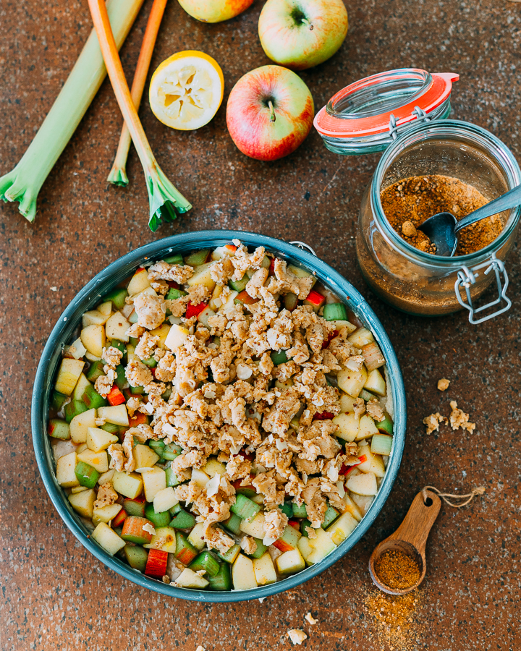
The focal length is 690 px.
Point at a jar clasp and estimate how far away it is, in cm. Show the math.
Pixel: (471, 280)
Edge pixels: (474, 324), (493, 253)
Span in the image = sqrt((493 - 474)**2 + (324 - 253)**2) = 73 px
True span ~ 4.5 cm
Distance from the camera = focal length * true span / span in the image = 690 * 4.5 / 73 = 42.5 cm
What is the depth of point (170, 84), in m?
0.521
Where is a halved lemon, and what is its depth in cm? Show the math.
Pixel: (187, 90)
Edge pixels: (167, 126), (205, 54)
Span in the image = sqrt((205 - 167)**2 + (126 - 54)**2) = 81 px
True span ~ 6.1 cm
Distance from the camera = focal length * true span / span in the image = 690 * 6.1 / 81 = 52.0 cm
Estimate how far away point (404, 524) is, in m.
0.503
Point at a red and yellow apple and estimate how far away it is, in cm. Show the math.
Pixel: (269, 113)
Edge pixels: (257, 159), (281, 67)
Span in the image = sqrt((281 - 257)**2 + (159 - 67)**2) = 95 px
True span ~ 6.9 cm
Distance from the camera = focal length * true span / span in the image = 690 * 6.9 / 95 = 50.1 cm
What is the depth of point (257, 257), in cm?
47.7
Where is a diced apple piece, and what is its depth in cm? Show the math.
Pixel: (69, 375)
Edge pixels: (61, 393), (75, 359)
Span in the image = sqrt((75 - 61)**2 + (393 - 359)**2) = 37 px
True span ~ 2.5 cm
Distance from the camera = focal length * true span / span in the image = 690 * 2.5 / 37 = 46.6 cm
